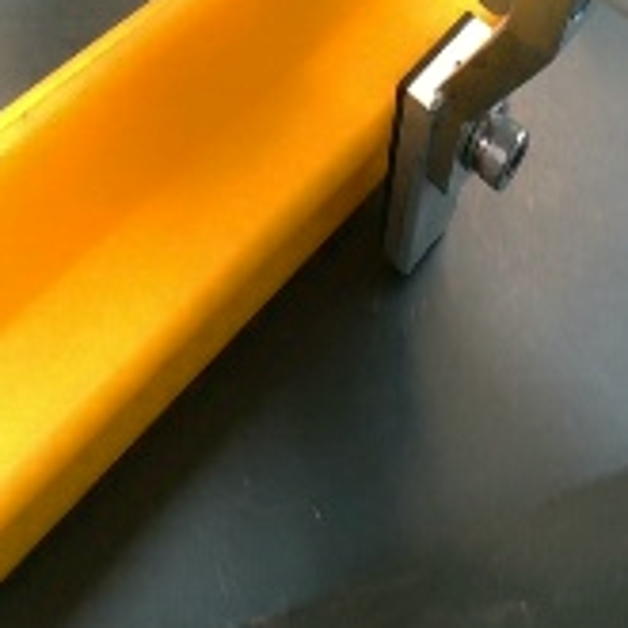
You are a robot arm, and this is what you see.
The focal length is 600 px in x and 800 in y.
**Question:** Give the depth of the spot at pixel x=294, y=599 relative to the camera. In centimetres, please.
**Answer:** 11.0 cm

**Question:** Range to the spot at pixel x=256, y=424? In centimetres, please.
**Answer:** 12.3 cm

**Question:** Compute the depth of the spot at pixel x=618, y=534 in camera coordinates. In centimetres, please.
**Answer:** 9.7 cm

**Question:** How far from the camera would you say the spot at pixel x=256, y=218 is? In centimetres, please.
**Answer:** 10.9 cm

**Question:** depth from camera for the spot at pixel x=28, y=530
In centimetres, please.
**Answer:** 10.2 cm

**Question:** Camera-to-spot at pixel x=477, y=135 range? In centimetres, please.
**Answer:** 10.6 cm

**Question:** Has the spot at pixel x=62, y=546 got more than 4.6 cm of space between it and the camera?
**Answer:** Yes

